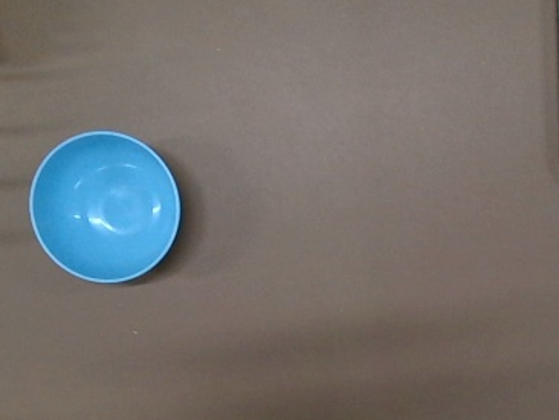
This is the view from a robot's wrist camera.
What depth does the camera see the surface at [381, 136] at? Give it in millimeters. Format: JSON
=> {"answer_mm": 569}
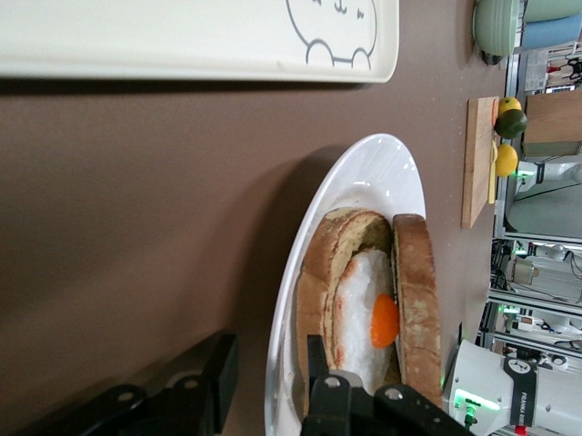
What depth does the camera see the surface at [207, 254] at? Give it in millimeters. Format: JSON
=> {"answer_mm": 143}
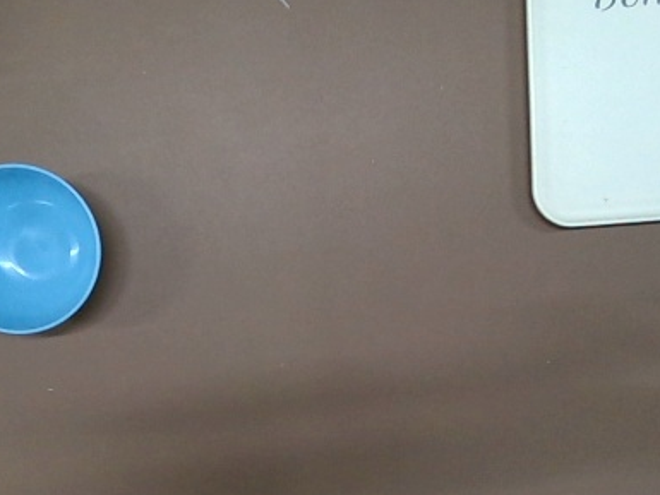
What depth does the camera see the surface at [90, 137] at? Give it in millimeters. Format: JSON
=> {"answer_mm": 558}
